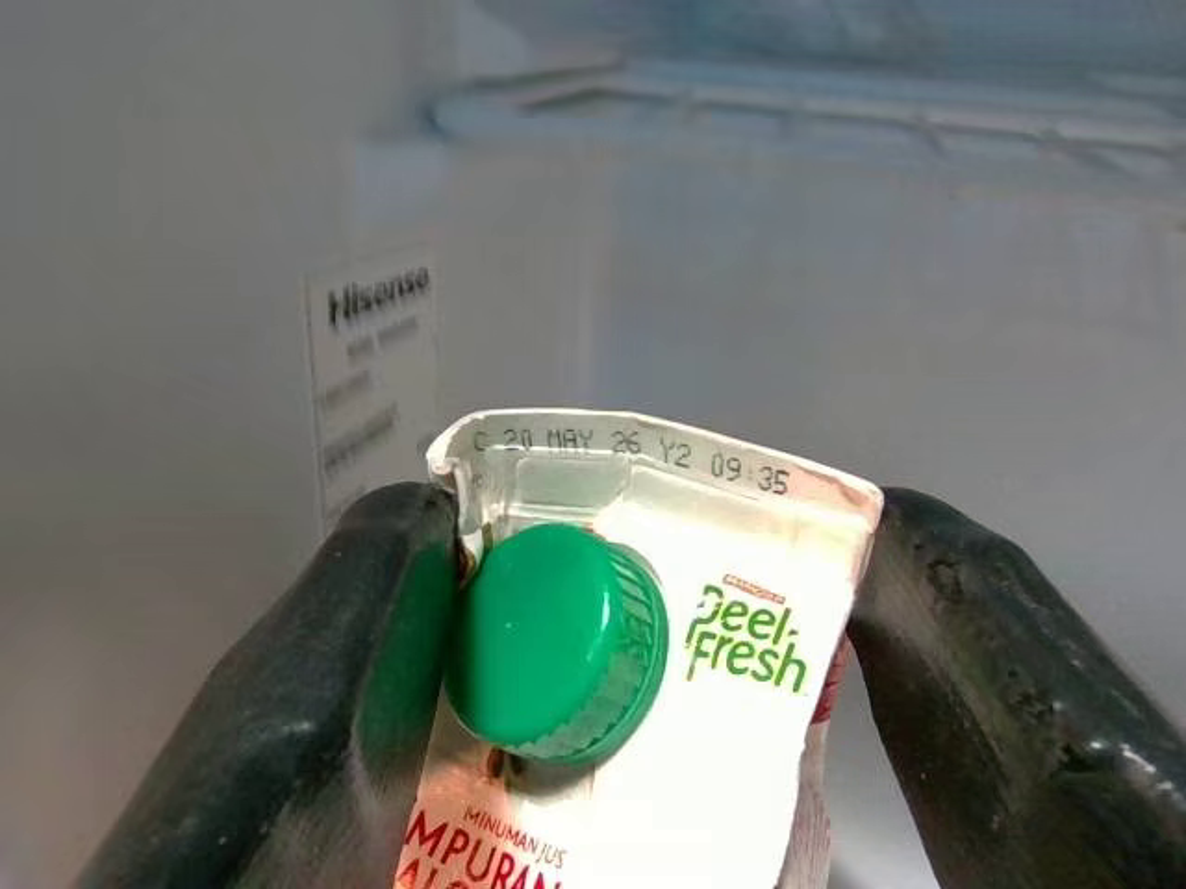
[INFO] width across the green cap: 2.5 centimetres
[INFO] the green cap depth from viewpoint: 8.1 centimetres
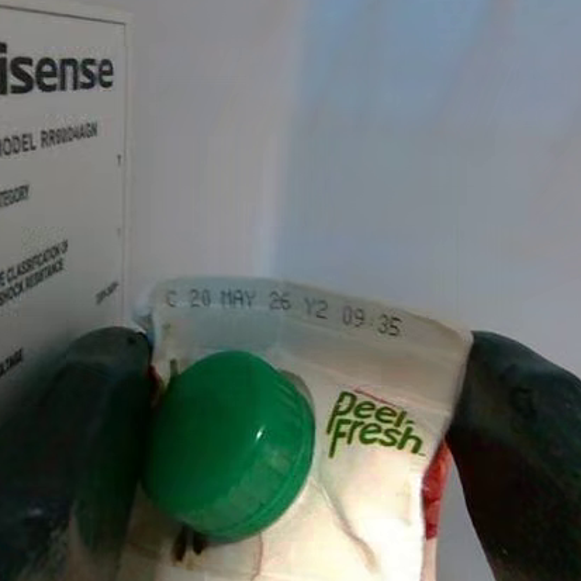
[INFO] the green cap depth from viewpoint: 7.6 centimetres
